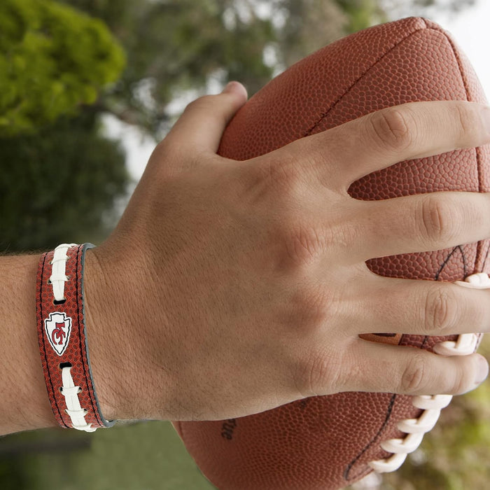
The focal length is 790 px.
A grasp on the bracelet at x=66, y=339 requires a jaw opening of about 1.7 centimetres.
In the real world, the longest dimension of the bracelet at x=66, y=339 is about 6.8 centimetres.
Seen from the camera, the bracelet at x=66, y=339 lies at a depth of 29.1 centimetres.
